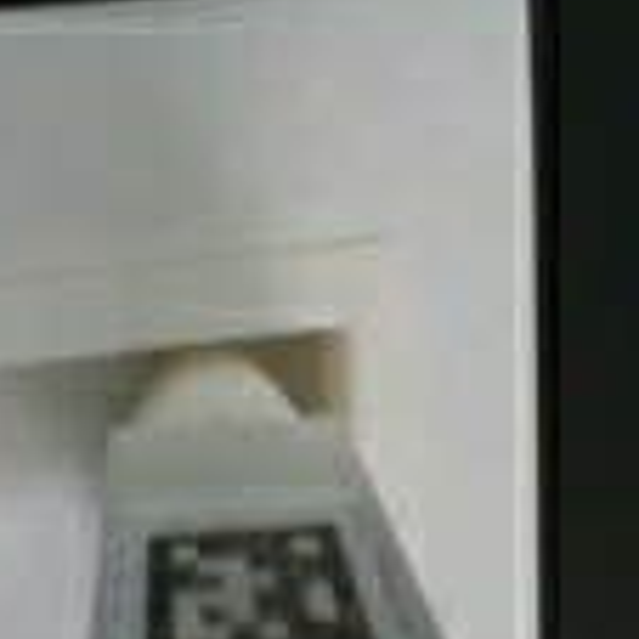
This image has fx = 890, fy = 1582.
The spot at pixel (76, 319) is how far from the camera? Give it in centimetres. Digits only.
12
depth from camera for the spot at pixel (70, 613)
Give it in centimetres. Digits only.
14
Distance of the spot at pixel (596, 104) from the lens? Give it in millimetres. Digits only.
160
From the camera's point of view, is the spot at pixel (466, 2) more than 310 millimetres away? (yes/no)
no
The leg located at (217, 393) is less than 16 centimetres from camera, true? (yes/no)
yes
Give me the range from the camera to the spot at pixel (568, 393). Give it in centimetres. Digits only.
16
